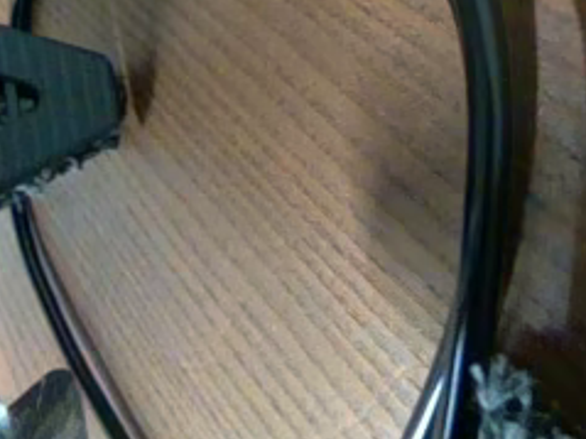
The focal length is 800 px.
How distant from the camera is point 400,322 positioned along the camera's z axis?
0.343ft

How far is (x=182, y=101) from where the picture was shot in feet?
0.451

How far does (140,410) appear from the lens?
0.168 metres

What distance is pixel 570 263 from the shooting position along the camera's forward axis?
8.5 cm

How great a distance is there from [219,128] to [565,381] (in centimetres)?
6.7

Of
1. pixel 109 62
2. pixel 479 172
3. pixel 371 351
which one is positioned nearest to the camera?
pixel 479 172

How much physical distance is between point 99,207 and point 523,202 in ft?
0.347

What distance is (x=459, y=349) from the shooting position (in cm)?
9.2

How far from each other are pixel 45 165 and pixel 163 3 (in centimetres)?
3.6

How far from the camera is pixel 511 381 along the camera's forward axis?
0.089 m

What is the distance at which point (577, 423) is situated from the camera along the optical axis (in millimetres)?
87

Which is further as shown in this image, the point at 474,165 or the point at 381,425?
the point at 381,425

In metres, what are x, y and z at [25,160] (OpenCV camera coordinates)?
(-0.047, -0.010, 0.137)

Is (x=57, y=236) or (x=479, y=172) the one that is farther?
(x=57, y=236)

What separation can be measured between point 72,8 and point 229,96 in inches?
2.37

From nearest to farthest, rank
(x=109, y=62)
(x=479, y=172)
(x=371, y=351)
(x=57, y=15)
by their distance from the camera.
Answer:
(x=479, y=172) < (x=371, y=351) < (x=109, y=62) < (x=57, y=15)

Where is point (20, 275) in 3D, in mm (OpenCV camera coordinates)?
(-74, 15, 216)

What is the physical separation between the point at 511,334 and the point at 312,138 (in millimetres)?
38

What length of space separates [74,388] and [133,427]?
0.087m

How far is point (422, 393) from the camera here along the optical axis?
0.099m

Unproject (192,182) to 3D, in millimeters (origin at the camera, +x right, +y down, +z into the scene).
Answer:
(-18, -7, 139)

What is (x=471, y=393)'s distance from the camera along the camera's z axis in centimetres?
9.1

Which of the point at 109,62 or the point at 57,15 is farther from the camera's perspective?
the point at 57,15
